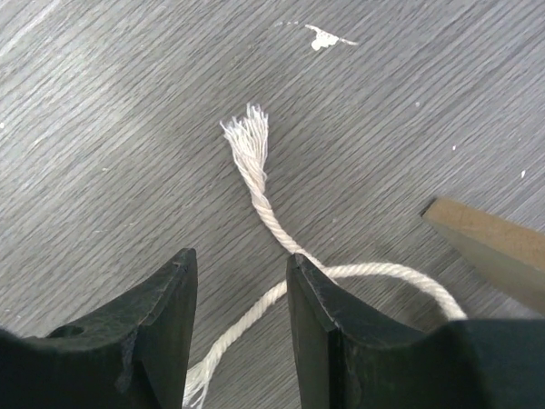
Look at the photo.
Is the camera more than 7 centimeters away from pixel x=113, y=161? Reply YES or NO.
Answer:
YES
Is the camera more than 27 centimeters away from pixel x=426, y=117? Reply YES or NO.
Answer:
NO
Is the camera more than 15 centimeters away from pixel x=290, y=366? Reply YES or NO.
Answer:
YES
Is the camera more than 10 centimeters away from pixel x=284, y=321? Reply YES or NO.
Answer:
YES
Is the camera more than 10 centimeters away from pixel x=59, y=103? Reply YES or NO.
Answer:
YES
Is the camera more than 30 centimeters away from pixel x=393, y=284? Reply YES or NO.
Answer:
NO
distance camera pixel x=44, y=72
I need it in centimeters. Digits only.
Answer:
14.0
